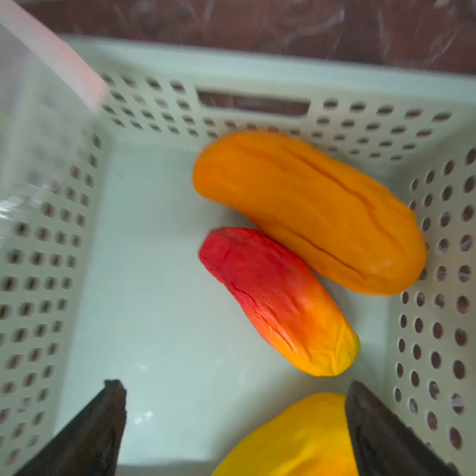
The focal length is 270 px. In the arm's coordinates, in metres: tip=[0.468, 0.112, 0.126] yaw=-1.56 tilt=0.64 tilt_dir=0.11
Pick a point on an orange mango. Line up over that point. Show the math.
Orange mango: pixel (309, 210)
Where the gripper would land: (245, 338)
Error right in the picture ≈ 0.040 m
Error up in the picture ≈ 0.077 m
Picture right, in the arm's axes = (cos(yaw), sin(yaw)) = (cos(-1.56), sin(-1.56)) = (0.011, -1.000)
Picture up, in the arm's axes = (-sin(yaw), cos(yaw)) = (1.000, 0.011)
Move = error right × picture right + error up × picture up = 0.040 × (0.011, -1.000) + 0.077 × (1.000, 0.011) = (0.077, -0.039) m
Target = tip + move = (0.468, 0.112) + (0.077, -0.039) = (0.545, 0.073) m
Length of the move = √(0.077² + (-0.039)²) = 0.086 m
Lined up before the move (within 0.02 m)? 0.086 ≥ 0.02, so no
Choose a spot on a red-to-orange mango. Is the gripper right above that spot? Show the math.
Red-to-orange mango: pixel (276, 300)
Where the gripper would land: (245, 338)
Error right in the picture ≈ 0.020 m
Error up in the picture ≈ 0.028 m
Picture right, in the arm's axes = (cos(yaw), sin(yaw)) = (cos(-1.56), sin(-1.56)) = (0.011, -1.000)
Picture up, in the arm's axes = (-sin(yaw), cos(yaw)) = (1.000, 0.011)
Move = error right × picture right + error up × picture up = 0.020 × (0.011, -1.000) + 0.028 × (1.000, 0.011) = (0.028, -0.020) m
Target = tip + move = (0.468, 0.112) + (0.028, -0.020) = (0.496, 0.092) m
Length of the move = √(0.028² + (-0.020)²) = 0.034 m
Lined up (within 0.02 m)? 0.034 ≥ 0.02, so no
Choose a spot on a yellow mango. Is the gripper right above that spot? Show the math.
Yellow mango: pixel (301, 436)
Where the gripper would land: (245, 338)
Error right in the picture ≈ 0.033 m
Error up in the picture ≈ -0.043 m
Picture right, in the arm's axes = (cos(yaw), sin(yaw)) = (cos(-1.56), sin(-1.56)) = (0.011, -1.000)
Picture up, in the arm's axes = (-sin(yaw), cos(yaw)) = (1.000, 0.011)
Move = error right × picture right + error up × picture up = 0.033 × (0.011, -1.000) + (-0.043) × (1.000, 0.011) = (-0.043, -0.033) m
Target = tip + move = (0.468, 0.112) + (-0.043, -0.033) = (0.425, 0.079) m
Length of the move = √((-0.043)² + (-0.033)²) = 0.054 m
Lined up (within 0.02 m)? 0.054 ≥ 0.02, so no
